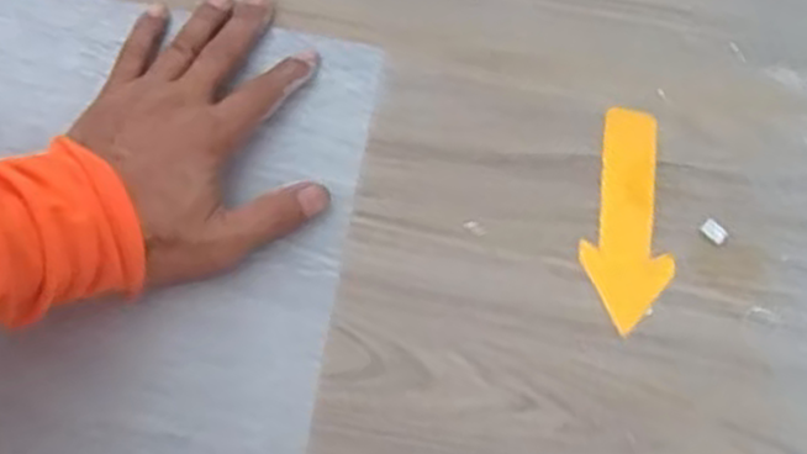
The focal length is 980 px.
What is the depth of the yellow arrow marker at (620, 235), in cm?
53.0
